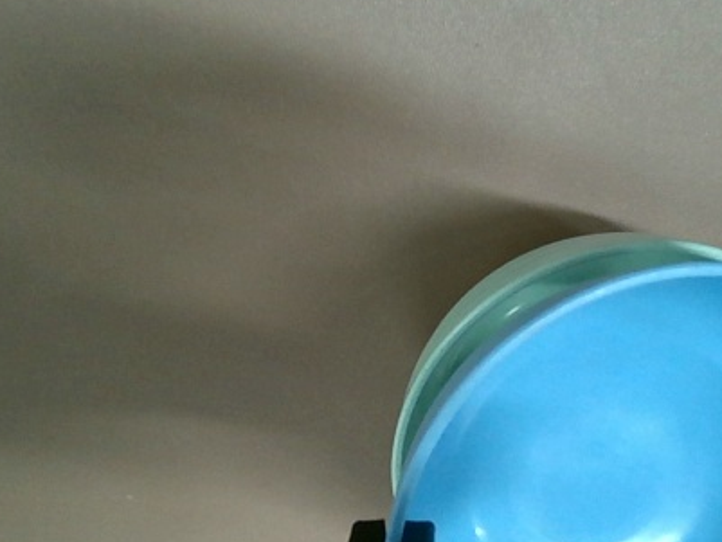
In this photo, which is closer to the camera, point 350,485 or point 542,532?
point 542,532

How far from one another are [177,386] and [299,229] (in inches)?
2.79

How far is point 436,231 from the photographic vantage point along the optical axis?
0.748 feet

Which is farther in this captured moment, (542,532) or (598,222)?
(598,222)

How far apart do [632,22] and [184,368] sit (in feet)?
0.598

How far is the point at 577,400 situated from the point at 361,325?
0.275 feet

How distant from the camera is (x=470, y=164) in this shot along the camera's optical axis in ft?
0.723

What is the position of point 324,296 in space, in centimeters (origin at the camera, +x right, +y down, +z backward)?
(-1.1, 0.9, -23.5)

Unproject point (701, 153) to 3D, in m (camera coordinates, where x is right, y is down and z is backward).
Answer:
(0.112, -0.039, -0.220)

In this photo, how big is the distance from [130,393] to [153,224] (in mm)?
62

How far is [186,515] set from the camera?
0.871ft

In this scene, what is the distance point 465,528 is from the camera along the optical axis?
0.584ft

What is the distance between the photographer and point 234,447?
25.5 cm

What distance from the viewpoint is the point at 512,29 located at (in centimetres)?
20.6

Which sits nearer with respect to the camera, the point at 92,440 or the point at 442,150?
the point at 442,150

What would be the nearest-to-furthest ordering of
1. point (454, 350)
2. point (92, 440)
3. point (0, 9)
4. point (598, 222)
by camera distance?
point (454, 350), point (0, 9), point (598, 222), point (92, 440)

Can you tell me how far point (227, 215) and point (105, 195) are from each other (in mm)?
36

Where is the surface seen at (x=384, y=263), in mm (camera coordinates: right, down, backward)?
(8, -2, -231)

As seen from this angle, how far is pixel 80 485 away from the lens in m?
0.260

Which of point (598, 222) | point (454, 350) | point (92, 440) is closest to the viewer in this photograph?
point (454, 350)

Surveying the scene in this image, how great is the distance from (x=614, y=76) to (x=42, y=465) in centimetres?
23.5

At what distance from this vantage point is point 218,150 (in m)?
0.218

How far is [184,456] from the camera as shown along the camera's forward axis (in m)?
0.256
